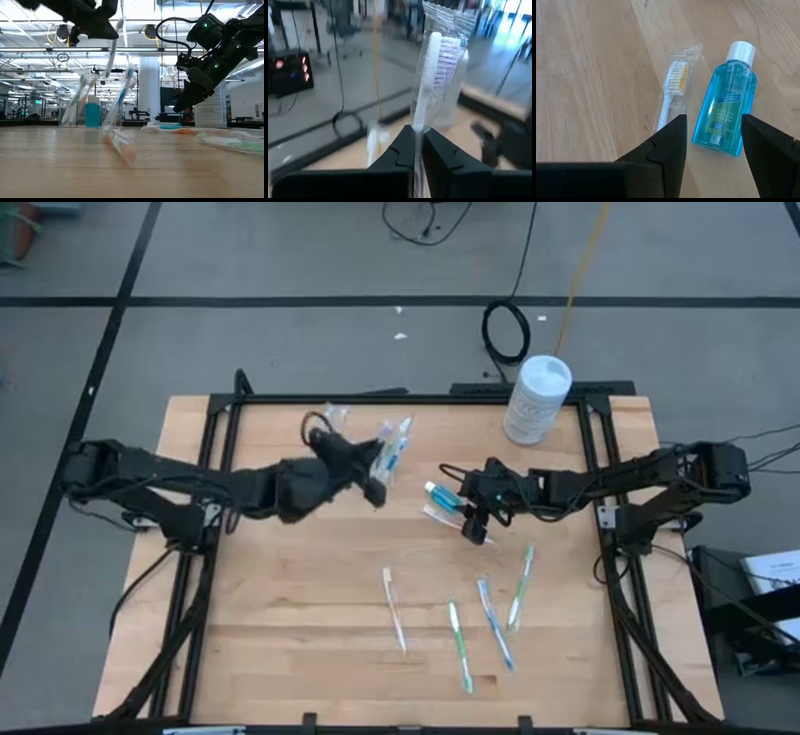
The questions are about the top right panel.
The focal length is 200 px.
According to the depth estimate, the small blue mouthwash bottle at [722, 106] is 143 mm from the camera.
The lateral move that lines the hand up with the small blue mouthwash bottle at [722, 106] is 10 mm to the right.
